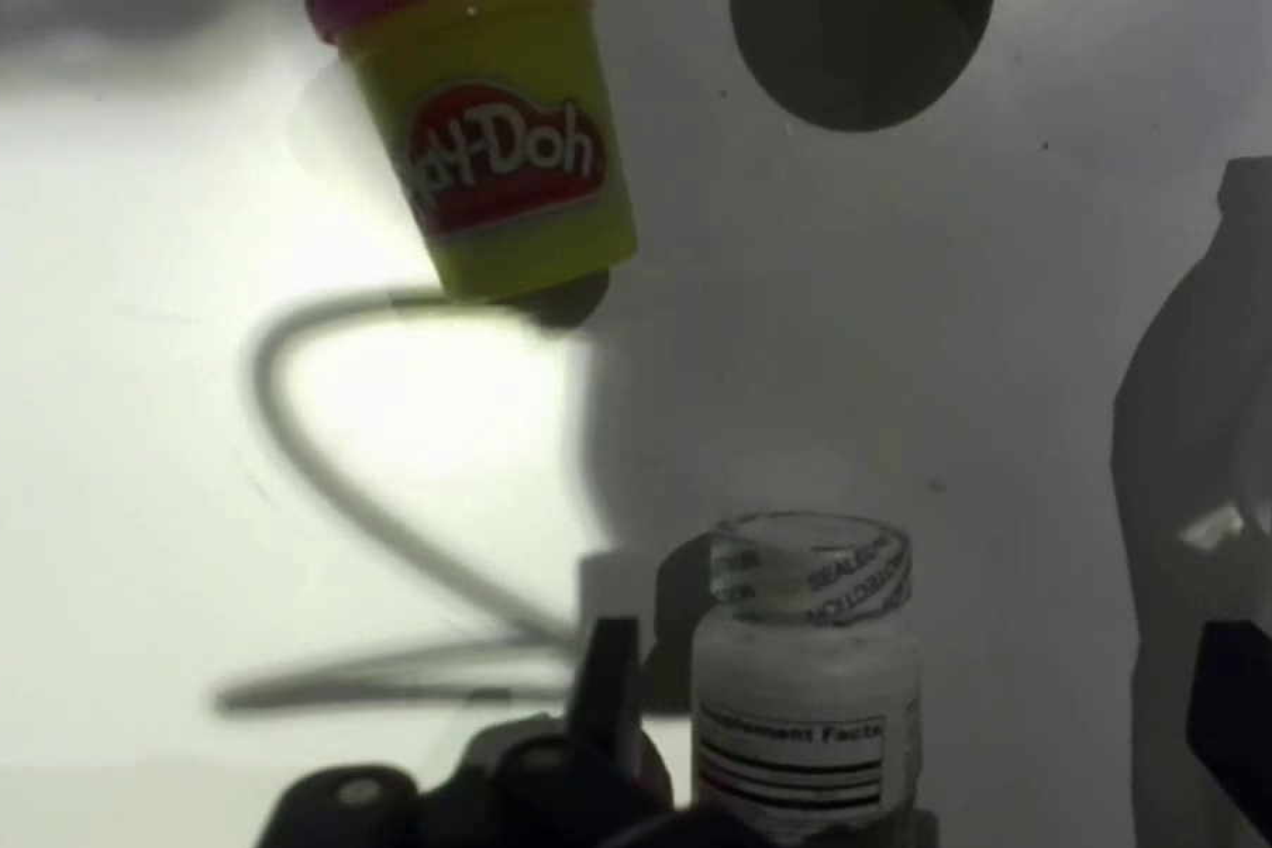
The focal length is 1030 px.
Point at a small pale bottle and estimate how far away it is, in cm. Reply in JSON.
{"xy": [806, 675], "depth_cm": 18.5}
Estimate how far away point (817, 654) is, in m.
0.186
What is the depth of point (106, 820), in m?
0.231
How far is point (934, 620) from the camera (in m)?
0.237
